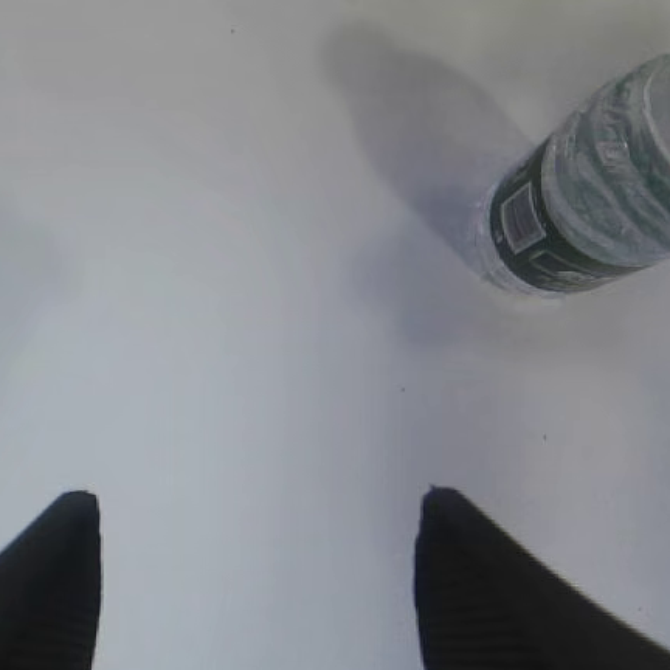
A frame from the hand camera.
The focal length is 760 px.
The bottle located at [632, 183] closer than 2.9in to the fingertips?
no

